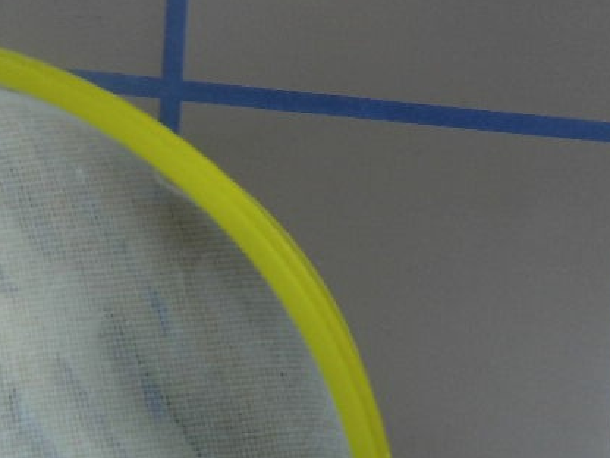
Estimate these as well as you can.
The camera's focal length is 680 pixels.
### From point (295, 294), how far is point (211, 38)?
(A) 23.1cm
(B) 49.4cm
A

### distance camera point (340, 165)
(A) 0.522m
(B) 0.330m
B

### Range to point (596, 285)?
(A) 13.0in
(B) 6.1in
A

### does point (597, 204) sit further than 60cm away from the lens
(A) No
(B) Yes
A

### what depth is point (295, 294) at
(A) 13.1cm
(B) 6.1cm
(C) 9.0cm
A

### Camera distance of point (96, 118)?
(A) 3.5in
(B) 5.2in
B

